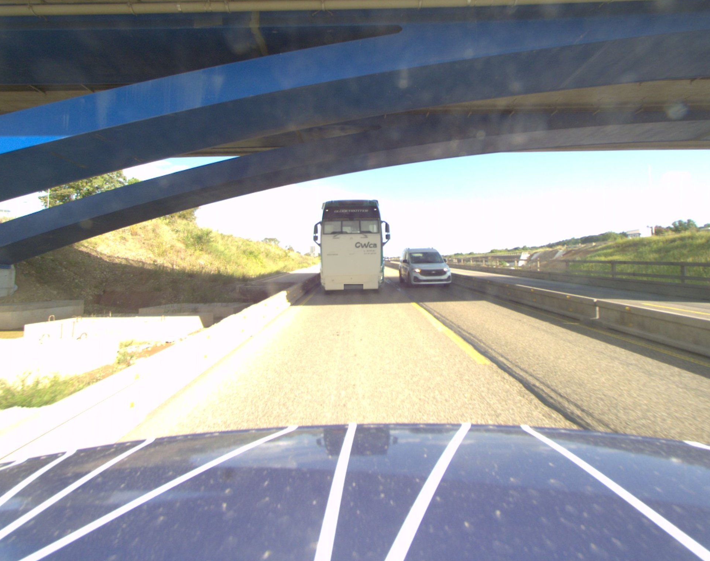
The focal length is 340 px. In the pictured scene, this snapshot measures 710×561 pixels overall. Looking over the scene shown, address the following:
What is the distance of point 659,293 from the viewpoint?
522 inches

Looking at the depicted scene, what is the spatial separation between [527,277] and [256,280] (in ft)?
60.2

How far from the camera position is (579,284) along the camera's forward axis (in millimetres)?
17844

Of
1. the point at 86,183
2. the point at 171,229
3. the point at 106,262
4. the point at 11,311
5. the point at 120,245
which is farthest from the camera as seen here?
the point at 171,229

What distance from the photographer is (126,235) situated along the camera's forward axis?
24126 millimetres

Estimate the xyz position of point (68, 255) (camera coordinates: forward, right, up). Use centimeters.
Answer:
(1903, -1638, 147)

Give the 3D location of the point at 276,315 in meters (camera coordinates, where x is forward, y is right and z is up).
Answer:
(8.79, -2.04, -0.88)

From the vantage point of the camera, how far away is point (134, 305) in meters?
17.0

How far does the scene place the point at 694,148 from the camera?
16.2 metres

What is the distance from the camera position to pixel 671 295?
12.8 metres

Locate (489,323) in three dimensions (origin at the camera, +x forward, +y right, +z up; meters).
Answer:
(7.92, 3.12, -0.98)

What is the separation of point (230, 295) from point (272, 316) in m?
10.0

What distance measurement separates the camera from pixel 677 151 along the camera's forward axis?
16.5 meters

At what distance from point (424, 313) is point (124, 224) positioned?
1236 cm

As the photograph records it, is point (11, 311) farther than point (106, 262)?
No

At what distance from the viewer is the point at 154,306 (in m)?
16.9

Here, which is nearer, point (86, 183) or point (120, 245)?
point (86, 183)

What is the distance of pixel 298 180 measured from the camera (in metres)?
13.3

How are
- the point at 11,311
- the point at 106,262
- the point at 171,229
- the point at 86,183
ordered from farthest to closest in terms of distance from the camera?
1. the point at 171,229
2. the point at 106,262
3. the point at 11,311
4. the point at 86,183

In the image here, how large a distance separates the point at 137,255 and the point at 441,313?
22.2 meters

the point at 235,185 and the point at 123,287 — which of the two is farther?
the point at 123,287

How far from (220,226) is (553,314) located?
34414 mm

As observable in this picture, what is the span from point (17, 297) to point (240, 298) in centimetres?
880
